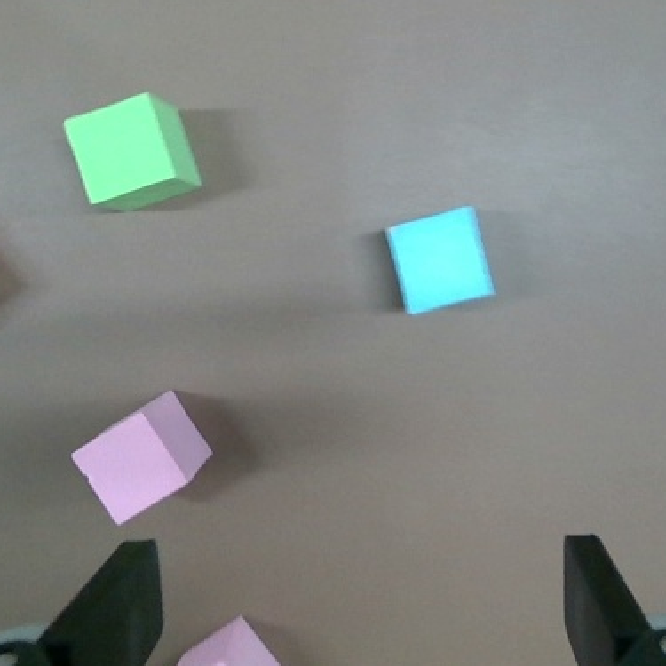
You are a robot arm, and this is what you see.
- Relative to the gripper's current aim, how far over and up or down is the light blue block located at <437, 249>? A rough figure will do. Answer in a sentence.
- Shift 33 millimeters to the right and 56 millimeters up.
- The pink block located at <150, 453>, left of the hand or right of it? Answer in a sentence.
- The answer is left.
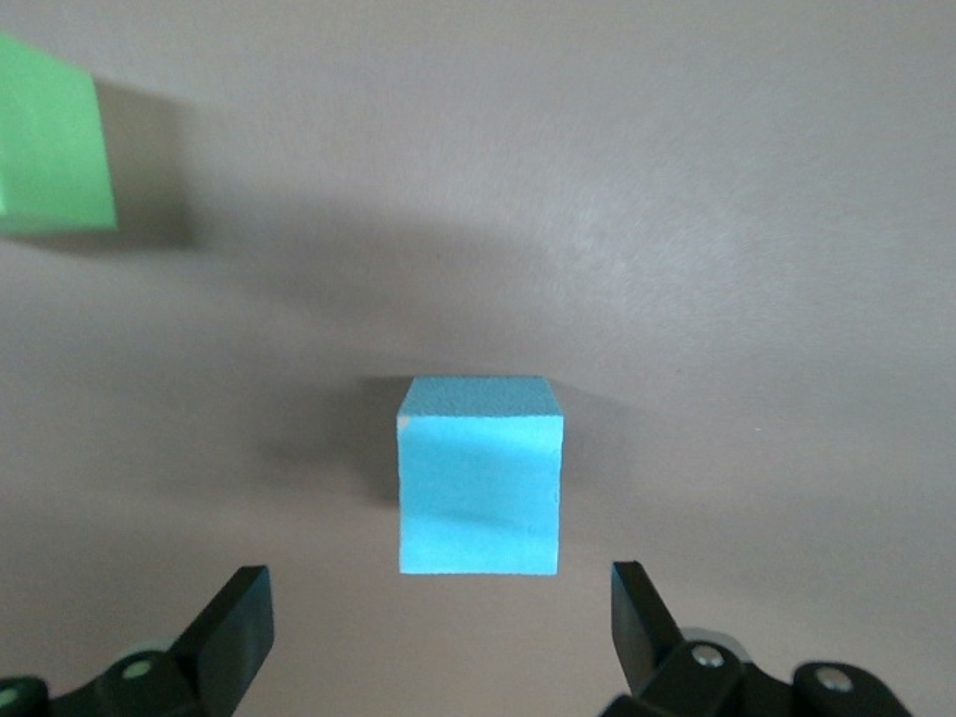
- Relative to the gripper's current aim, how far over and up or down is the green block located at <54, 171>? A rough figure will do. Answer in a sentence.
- Shift 146 millimeters to the left and 123 millimeters up.
